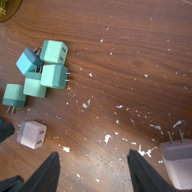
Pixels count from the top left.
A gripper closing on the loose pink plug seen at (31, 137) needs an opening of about 5.3 centimetres.
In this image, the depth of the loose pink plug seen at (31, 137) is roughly 21.3 centimetres.
